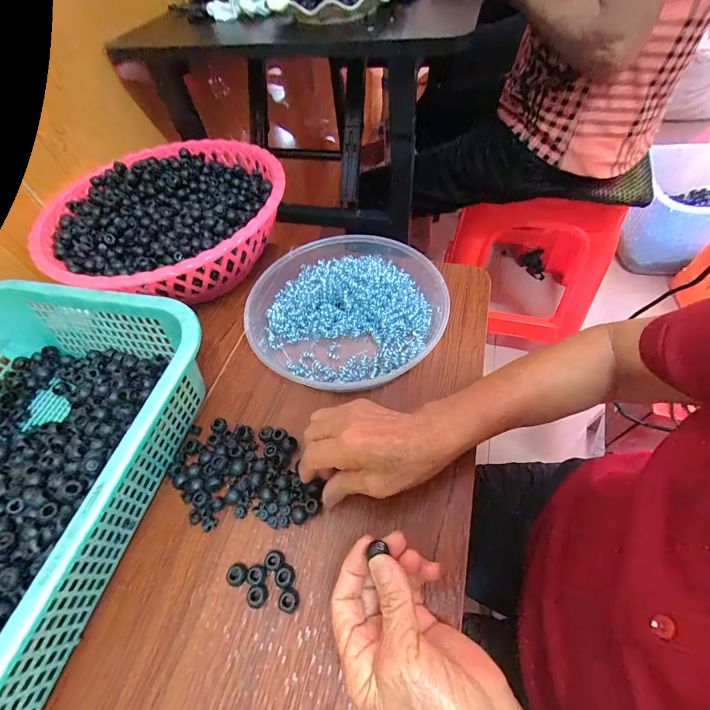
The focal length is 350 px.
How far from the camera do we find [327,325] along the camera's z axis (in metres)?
0.41

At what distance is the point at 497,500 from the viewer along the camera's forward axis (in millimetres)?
427

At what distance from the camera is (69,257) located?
1.398 feet

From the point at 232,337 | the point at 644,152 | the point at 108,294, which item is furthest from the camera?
the point at 644,152

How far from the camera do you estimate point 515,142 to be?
2.090ft

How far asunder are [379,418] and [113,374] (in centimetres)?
28.0

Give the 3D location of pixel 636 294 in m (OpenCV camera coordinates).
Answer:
(1.081, -0.232, 1.350)

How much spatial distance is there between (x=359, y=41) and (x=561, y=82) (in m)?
0.35

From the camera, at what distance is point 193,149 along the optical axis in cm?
55.6

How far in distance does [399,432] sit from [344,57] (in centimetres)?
57.0

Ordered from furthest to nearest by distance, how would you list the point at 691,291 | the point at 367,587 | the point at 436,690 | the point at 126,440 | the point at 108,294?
the point at 691,291
the point at 108,294
the point at 126,440
the point at 367,587
the point at 436,690

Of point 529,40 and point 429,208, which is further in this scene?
point 429,208

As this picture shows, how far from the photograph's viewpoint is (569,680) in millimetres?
268

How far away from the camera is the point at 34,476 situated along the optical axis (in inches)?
12.07

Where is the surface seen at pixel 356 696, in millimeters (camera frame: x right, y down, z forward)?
(1, 192, 197)

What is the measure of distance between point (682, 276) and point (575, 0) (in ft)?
3.67

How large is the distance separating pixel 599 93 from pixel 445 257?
765 millimetres

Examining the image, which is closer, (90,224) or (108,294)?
(108,294)

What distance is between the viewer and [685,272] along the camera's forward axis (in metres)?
1.24

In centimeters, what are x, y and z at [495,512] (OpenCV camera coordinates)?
(16.9, 18.9, 42.1)

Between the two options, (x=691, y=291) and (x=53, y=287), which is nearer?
(x=53, y=287)

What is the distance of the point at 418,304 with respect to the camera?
413 millimetres

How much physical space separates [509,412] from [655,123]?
2.304 ft
